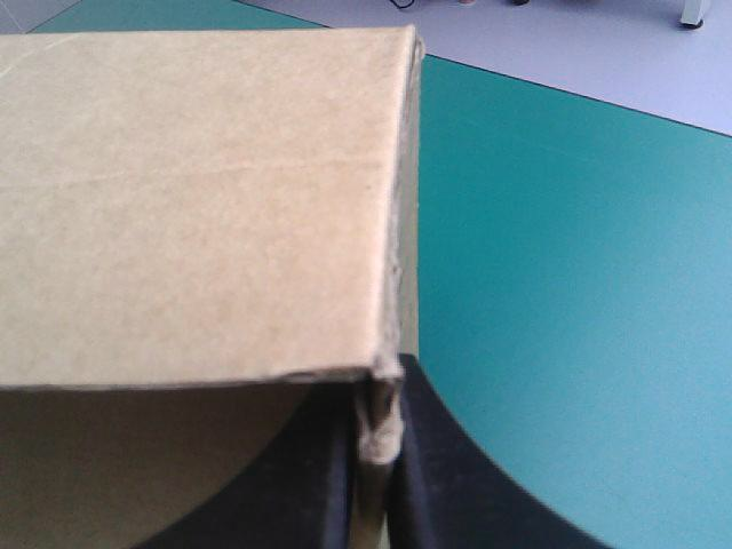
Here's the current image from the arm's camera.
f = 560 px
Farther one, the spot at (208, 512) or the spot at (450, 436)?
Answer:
the spot at (450, 436)
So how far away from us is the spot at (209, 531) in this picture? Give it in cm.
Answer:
approximately 6.1 centimeters
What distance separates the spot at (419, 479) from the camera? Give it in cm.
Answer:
approximately 7.5 centimeters
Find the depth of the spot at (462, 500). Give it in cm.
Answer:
approximately 6.9 centimeters
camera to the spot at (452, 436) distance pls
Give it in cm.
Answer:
approximately 8.7 centimeters
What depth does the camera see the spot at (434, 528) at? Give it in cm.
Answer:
approximately 6.2 centimeters
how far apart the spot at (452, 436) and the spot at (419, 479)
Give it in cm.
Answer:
approximately 1.4 centimeters
